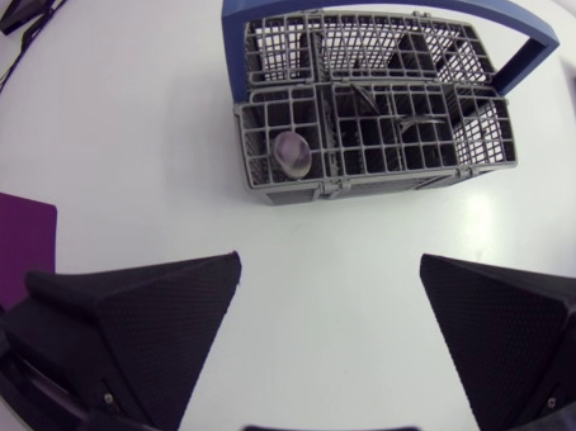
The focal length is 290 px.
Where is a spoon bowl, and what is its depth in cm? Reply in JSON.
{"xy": [292, 150], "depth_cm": 16.3}
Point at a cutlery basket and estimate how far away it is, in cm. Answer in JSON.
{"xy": [368, 122], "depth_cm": 19.8}
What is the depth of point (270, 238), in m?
0.291
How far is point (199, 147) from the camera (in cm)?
29.8
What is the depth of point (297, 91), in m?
0.192
